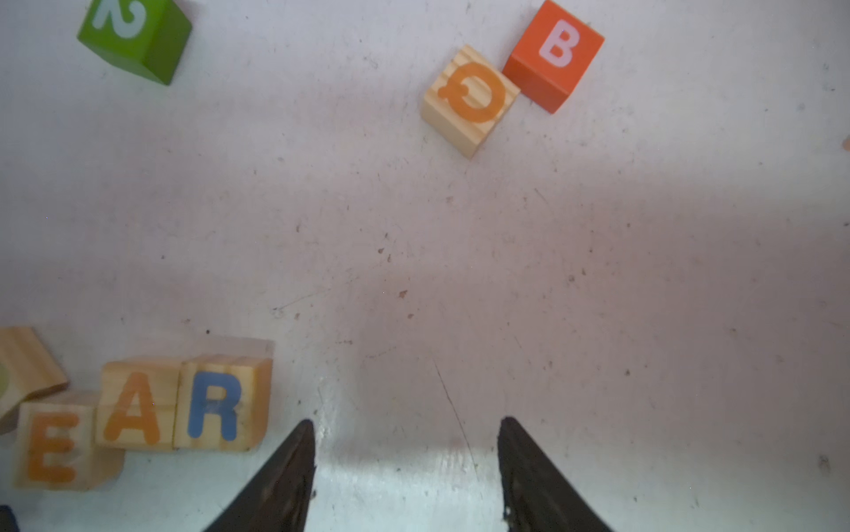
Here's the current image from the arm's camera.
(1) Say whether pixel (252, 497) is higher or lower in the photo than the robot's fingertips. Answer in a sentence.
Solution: In the photo, pixel (252, 497) appears lower than the robot's fingertips.
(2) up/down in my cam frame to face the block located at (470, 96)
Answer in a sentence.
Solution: In image space, the end effector points at the block located at (470, 96) after moving up.
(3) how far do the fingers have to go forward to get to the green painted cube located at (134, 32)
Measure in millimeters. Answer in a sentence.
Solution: The forward offset of the green painted cube located at (134, 32) from the gripper's fingertips along the tool axis is 91mm.
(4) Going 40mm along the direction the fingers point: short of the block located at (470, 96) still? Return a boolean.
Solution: true
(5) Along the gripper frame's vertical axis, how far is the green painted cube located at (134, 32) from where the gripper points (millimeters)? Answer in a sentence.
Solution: From the hand camera's perspective, the green painted cube located at (134, 32) is offset from the gripper centerline by 114mm up.
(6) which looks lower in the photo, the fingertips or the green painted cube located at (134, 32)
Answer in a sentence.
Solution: The fingertips are lower in the photo.
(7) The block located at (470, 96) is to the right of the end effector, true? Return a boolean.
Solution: true
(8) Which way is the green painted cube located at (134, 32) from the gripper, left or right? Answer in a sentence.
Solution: Relative to the gripper, the green painted cube located at (134, 32) is on the left.
